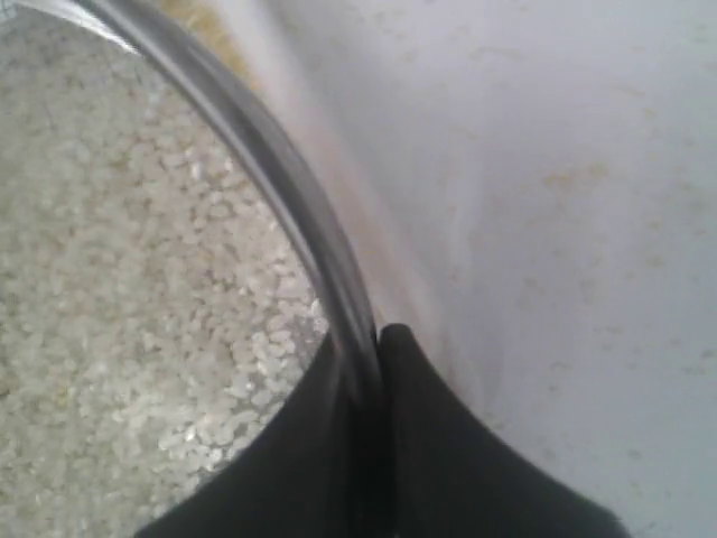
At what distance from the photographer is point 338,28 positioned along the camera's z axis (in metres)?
0.170

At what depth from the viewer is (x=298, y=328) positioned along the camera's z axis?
0.137 meters

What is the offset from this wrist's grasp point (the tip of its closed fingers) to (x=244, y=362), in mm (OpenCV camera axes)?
(-28, -2, 21)

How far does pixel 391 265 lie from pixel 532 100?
0.066 m

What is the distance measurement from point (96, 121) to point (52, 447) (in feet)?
0.286

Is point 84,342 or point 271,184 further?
point 84,342

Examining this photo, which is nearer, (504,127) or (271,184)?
(271,184)

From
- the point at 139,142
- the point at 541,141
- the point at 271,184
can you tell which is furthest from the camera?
the point at 541,141

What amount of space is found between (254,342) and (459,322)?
7.0 centimetres

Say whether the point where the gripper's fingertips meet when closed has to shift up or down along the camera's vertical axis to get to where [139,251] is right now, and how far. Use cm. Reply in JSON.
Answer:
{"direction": "up", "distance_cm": 3.0}

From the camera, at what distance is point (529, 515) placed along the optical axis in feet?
0.208

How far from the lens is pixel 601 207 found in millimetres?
170

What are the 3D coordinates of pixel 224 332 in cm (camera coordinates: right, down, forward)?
(-3.4, 2.2, 14.0)

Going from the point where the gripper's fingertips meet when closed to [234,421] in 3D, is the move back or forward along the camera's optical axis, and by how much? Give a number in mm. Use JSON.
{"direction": "forward", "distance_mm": 24}

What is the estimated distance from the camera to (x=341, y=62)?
0.170 metres

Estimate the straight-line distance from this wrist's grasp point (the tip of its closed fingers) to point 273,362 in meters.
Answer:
0.029

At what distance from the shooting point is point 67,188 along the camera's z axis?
13.9 centimetres

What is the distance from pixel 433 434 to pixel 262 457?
2.6cm

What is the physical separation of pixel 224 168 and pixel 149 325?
0.045 m

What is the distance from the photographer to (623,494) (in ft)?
0.603

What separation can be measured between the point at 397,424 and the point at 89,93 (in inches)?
4.19

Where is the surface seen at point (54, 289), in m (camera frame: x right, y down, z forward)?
(-0.078, 0.011, 0.144)

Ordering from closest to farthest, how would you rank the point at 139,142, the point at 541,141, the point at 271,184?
the point at 271,184 < the point at 139,142 < the point at 541,141

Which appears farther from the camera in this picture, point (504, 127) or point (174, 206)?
point (504, 127)

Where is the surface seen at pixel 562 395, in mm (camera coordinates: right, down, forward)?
(66, 48, 180)

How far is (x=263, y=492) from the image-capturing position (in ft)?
0.219

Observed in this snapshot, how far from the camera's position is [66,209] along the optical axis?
0.460 feet
